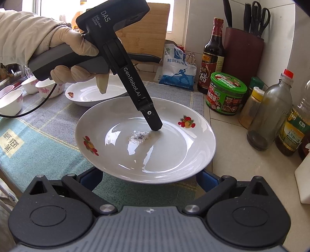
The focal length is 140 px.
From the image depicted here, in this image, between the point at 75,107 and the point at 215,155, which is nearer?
the point at 215,155

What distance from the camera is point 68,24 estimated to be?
145mm

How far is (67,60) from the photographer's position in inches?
5.89

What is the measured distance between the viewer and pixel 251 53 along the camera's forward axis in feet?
0.944

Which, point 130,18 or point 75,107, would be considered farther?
point 75,107

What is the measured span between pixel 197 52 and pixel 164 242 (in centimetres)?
54.0

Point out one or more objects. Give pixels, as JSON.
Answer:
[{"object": "bowls", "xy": [11, 99]}]

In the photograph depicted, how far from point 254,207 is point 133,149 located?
13.7 cm

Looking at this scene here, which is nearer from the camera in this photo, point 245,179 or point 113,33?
point 113,33

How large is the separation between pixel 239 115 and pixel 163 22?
381 mm

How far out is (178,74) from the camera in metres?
0.403

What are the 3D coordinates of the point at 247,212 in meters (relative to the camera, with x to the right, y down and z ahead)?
(0.043, 0.035, 0.046)

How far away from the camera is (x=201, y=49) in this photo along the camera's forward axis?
1.397 ft

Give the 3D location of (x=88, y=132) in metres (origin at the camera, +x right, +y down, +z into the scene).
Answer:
(-0.071, -0.001, 0.155)

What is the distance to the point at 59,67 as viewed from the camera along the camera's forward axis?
15.0 cm

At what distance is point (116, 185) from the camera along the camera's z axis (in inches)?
7.05

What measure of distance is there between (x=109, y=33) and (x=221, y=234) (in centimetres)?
18.2

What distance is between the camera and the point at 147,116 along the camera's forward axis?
158 millimetres
